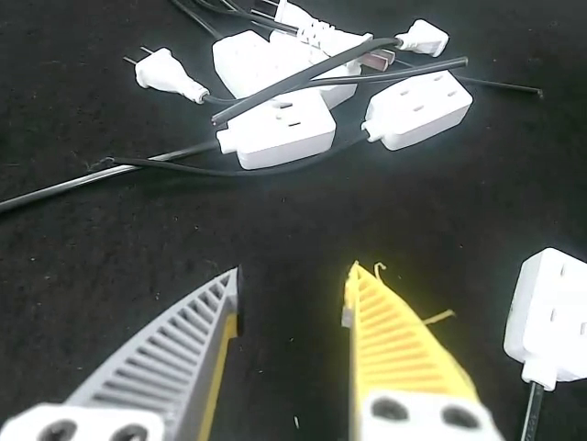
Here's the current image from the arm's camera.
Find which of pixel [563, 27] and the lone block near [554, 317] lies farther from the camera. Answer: Pixel [563, 27]
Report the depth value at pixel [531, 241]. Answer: Approx. 20.3cm
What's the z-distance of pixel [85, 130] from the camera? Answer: Approx. 21.1cm
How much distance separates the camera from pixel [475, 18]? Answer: Approx. 28.4cm
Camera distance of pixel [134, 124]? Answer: Approx. 21.6cm
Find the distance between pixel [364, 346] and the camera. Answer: Approx. 10.3cm
